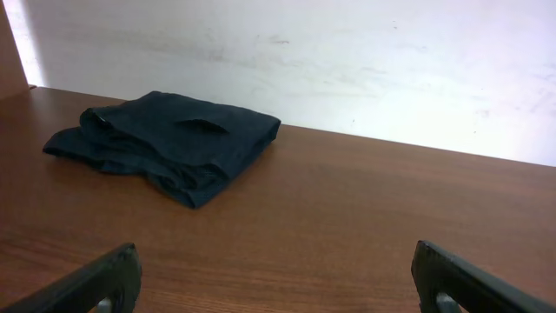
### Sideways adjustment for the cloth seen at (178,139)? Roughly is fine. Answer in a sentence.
Measured sideways from the fingers, the position of the cloth seen at (178,139) is 15 centimeters to the left.

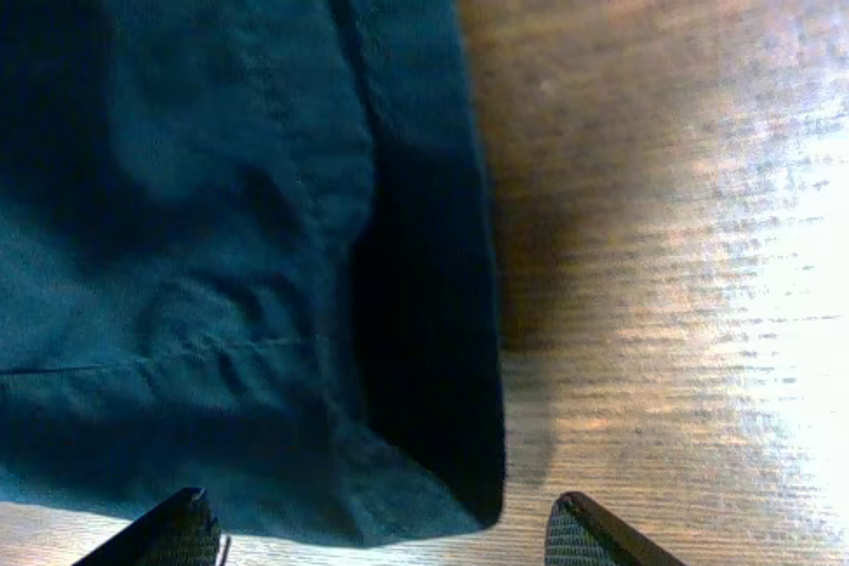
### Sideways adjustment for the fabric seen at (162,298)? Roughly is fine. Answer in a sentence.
Measured sideways from the fingers, the position of the fabric seen at (162,298) is 4 centimeters to the left.

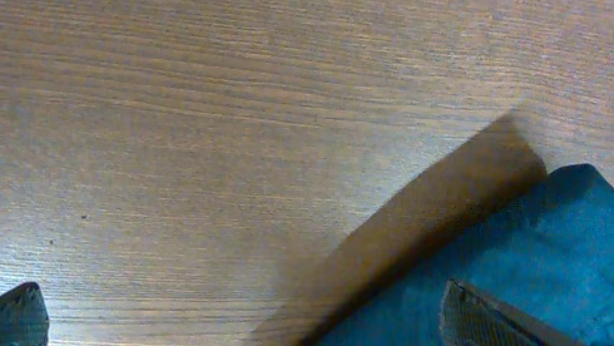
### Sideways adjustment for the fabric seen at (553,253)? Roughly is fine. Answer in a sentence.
Measured sideways from the fingers, the position of the fabric seen at (553,253) is 20 centimeters to the right.

